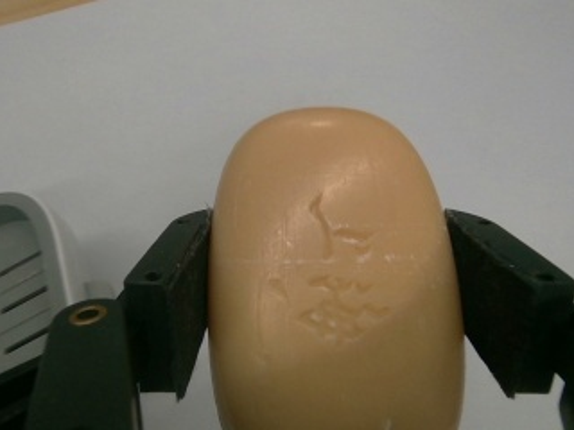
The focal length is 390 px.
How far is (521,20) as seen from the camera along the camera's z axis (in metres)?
0.323

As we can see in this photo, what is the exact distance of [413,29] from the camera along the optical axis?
31.0cm

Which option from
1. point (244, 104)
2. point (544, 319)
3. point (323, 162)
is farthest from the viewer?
point (244, 104)

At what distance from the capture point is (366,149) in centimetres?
9.0

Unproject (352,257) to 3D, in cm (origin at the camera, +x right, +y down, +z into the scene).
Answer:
(1.3, 0.8, 7.9)

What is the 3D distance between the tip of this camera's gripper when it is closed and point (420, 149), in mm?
162

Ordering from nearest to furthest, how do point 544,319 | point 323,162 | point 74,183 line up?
point 544,319 < point 323,162 < point 74,183

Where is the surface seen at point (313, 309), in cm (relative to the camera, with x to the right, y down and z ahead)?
(0.5, 1.8, 7.5)

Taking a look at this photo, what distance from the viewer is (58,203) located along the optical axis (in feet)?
0.713

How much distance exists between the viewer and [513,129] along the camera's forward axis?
0.853 feet

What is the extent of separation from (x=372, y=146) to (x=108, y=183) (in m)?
0.183

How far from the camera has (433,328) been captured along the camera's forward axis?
0.077m

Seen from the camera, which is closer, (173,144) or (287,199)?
(287,199)

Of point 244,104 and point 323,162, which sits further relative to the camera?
point 244,104

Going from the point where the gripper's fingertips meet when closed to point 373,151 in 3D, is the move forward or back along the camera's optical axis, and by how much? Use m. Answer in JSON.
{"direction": "back", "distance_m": 0.024}

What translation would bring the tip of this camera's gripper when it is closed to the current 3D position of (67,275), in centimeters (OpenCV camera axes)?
(-8.8, 1.4, 2.5)

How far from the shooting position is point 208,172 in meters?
0.232

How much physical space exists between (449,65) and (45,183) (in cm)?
28.5

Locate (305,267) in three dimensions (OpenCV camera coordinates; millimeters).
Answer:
(4, 11, 78)

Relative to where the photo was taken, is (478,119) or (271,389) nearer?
(271,389)

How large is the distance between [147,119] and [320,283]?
0.213 meters

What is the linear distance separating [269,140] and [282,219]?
0.070 ft

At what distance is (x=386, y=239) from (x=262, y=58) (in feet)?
0.788

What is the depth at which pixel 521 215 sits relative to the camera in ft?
0.741

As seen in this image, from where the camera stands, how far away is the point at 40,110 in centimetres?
25.1

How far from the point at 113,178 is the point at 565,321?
0.223 meters

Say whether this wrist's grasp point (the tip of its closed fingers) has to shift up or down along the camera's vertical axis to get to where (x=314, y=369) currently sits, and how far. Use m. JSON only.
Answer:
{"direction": "down", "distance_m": 0.021}
